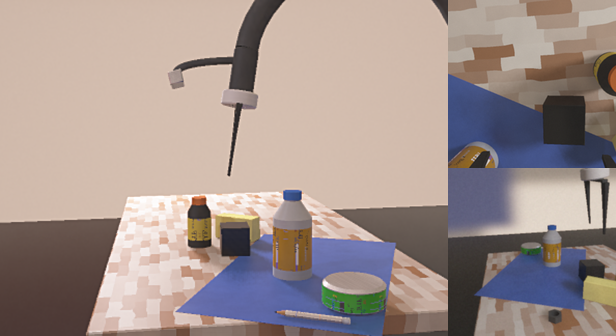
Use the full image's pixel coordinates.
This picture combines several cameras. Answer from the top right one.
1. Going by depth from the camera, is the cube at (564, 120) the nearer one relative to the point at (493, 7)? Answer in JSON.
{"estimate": true}
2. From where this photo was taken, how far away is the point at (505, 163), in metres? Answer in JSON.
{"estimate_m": 0.350}
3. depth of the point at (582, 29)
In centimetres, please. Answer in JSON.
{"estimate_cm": 29.1}
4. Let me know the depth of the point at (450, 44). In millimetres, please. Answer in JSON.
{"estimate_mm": 332}
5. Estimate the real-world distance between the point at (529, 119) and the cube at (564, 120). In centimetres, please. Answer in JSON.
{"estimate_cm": 7.9}
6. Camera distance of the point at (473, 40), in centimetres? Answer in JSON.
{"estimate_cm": 32.4}
